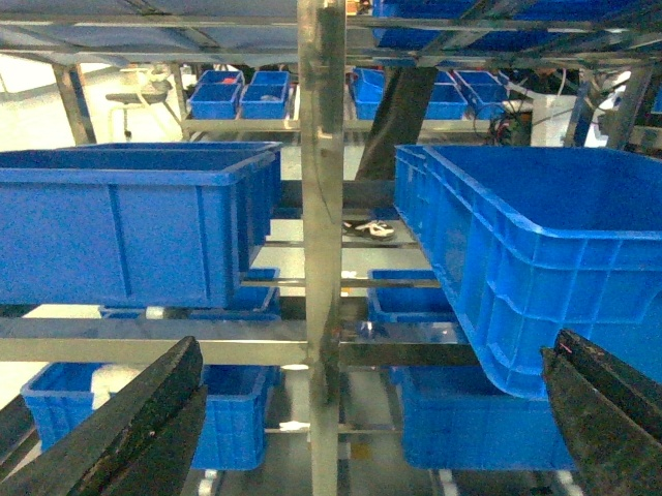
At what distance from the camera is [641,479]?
0.073m

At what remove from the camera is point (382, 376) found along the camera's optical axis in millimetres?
1335

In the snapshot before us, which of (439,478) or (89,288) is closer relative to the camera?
(89,288)

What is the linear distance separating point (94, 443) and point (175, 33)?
743 millimetres

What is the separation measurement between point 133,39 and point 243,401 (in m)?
0.663

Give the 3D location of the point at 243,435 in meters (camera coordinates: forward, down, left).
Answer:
(0.758, 0.323, 0.177)

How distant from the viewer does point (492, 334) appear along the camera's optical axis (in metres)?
0.394

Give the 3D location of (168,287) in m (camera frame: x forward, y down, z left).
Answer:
(0.517, 0.037, 0.214)

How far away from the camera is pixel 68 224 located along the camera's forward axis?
0.487 metres

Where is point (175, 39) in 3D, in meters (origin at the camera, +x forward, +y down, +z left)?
(0.706, -0.371, 0.281)

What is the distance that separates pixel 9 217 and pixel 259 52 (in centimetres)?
54.2

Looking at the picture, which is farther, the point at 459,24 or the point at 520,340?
the point at 459,24

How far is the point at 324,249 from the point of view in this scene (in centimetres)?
41.9

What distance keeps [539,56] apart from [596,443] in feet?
3.271

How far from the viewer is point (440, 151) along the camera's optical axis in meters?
0.707

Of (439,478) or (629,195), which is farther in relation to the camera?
(439,478)

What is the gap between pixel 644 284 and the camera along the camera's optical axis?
0.323 m

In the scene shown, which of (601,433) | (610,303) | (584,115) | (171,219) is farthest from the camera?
(584,115)

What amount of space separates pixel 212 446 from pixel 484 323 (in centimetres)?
58.7

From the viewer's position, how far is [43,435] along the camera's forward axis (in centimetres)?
76.7

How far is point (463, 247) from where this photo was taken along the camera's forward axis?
490mm

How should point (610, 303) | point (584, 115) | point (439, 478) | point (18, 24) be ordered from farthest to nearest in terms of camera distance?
point (584, 115) > point (439, 478) > point (18, 24) > point (610, 303)

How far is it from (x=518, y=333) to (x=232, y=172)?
33.8 cm
